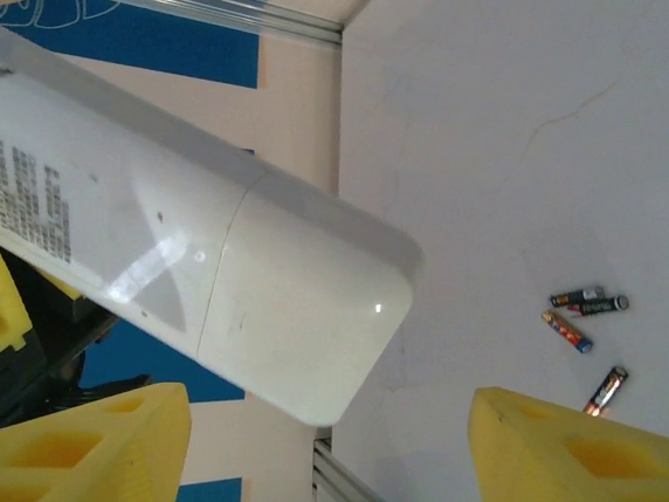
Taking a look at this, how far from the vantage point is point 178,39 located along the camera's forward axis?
0.736 meters

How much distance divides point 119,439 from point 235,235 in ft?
0.121

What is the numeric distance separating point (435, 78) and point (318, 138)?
1.101ft

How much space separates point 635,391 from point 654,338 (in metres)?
0.038

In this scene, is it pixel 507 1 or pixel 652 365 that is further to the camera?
pixel 507 1

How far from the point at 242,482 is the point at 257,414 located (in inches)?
4.19

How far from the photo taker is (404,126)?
58.9 cm

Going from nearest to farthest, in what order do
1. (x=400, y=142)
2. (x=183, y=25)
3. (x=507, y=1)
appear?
(x=507, y=1)
(x=400, y=142)
(x=183, y=25)

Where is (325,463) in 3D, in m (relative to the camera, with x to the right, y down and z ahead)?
(-0.014, 0.343, 0.745)

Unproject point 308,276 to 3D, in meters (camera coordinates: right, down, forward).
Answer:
(-0.005, 0.005, 0.081)

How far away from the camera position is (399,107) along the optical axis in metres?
0.604

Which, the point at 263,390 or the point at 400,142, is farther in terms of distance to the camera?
the point at 400,142

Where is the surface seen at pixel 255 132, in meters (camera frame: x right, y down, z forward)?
(-0.136, -0.203, 0.785)

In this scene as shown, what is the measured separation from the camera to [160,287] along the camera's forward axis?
97 mm

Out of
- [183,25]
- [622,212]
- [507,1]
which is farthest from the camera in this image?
[183,25]

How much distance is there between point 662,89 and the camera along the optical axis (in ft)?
0.989

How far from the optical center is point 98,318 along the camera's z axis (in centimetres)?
16.6

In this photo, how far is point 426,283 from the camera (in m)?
0.528

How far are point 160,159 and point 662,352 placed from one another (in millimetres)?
330

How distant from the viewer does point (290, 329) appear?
0.291 feet

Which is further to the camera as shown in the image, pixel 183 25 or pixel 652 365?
pixel 183 25

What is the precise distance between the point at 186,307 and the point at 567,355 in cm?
34.1

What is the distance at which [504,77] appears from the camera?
0.431m
